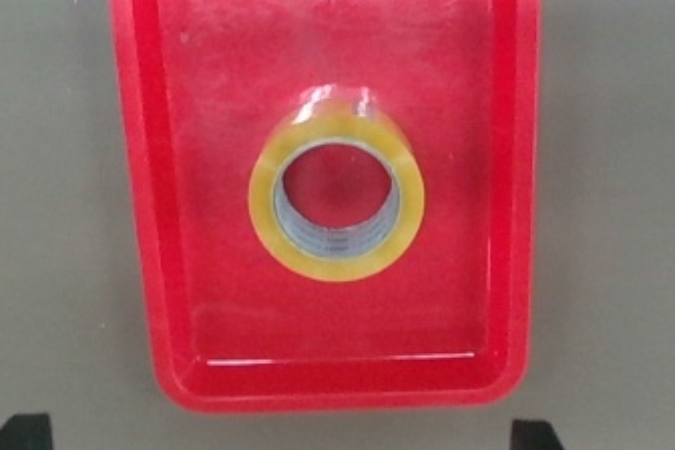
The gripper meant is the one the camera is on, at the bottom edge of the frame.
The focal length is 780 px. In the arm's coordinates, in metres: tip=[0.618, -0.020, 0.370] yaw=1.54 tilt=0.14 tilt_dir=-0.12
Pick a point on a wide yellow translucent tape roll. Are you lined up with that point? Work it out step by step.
Wide yellow translucent tape roll: at (338, 254)
Going straight down, the gripper lands at: (323, 119)
Gap right in the image ≈ 0.008 m
Gap up in the image ≈ -0.093 m
Image right, in the arm's axes = (cos(yaw), sin(yaw)) = (cos(1.54), sin(1.54)) = (0.031, 1.000)
Image up, in the arm's axes = (-sin(yaw), cos(yaw)) = (-1.000, 0.031)
Move = gap right × image right + gap up × image up = 0.008 × (0.031, 1.000) + (-0.093) × (-1.000, 0.031) = (0.093, 0.005) m
New position = tip + move = (0.618, -0.020) + (0.093, 0.005) = (0.711, -0.015) m
Length of the move = √(0.093² + 0.005²) = 0.093 m
Lined up (within 0.02 m)? 0.093 ≥ 0.02, so no
